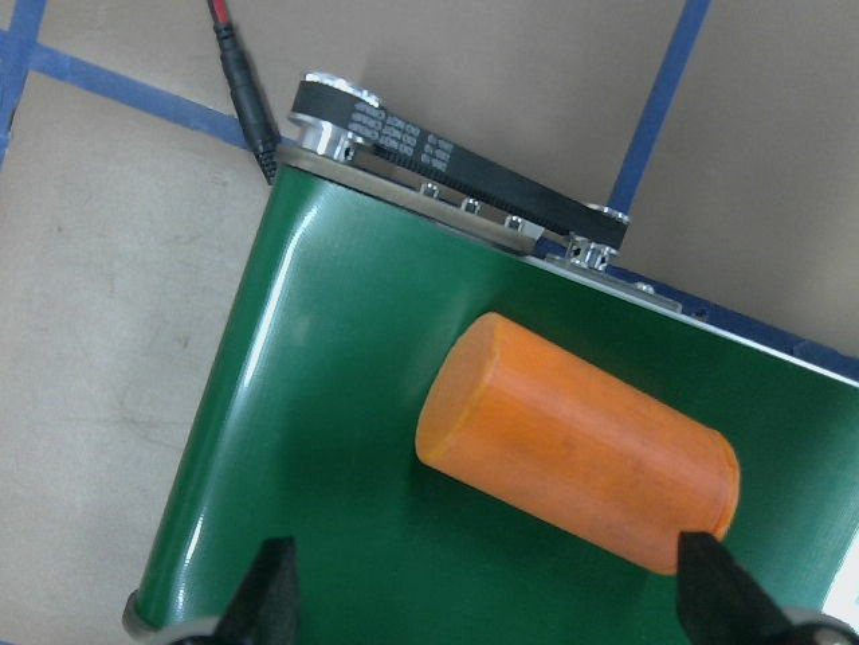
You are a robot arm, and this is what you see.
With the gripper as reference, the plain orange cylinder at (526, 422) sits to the right.
